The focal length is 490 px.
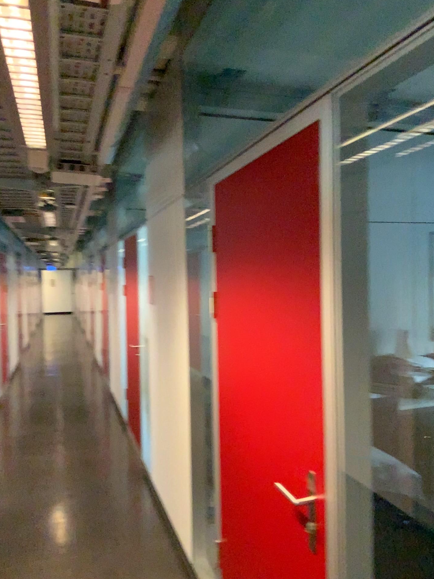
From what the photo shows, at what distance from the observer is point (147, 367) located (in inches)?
130

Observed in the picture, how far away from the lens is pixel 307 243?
134 centimetres

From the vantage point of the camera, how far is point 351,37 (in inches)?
115

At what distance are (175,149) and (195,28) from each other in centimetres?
64

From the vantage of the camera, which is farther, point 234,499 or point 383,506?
point 383,506

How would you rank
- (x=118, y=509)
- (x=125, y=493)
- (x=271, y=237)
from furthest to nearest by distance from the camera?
1. (x=125, y=493)
2. (x=118, y=509)
3. (x=271, y=237)

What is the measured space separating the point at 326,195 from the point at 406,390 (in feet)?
10.2

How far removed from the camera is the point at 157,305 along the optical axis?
305 cm

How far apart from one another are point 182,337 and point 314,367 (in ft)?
5.17

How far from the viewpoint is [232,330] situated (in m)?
1.93

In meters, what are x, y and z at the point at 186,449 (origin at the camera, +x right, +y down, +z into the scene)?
(-0.17, 0.90, 2.75)

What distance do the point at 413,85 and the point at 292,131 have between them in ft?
7.93

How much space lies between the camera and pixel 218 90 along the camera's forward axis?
278 centimetres

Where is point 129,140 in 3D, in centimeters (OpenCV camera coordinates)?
(-76, -129, 422)

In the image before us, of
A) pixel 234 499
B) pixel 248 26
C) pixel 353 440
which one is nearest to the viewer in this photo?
pixel 353 440

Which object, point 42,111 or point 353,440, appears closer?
point 353,440

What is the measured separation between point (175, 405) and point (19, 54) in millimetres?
2135

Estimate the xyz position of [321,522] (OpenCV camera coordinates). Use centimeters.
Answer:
(28, 63, 133)

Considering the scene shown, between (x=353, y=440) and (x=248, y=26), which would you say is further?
(x=248, y=26)

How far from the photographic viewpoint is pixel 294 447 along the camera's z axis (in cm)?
143

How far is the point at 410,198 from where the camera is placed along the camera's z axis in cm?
455

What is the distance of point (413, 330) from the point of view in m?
4.51

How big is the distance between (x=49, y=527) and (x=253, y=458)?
2191 millimetres
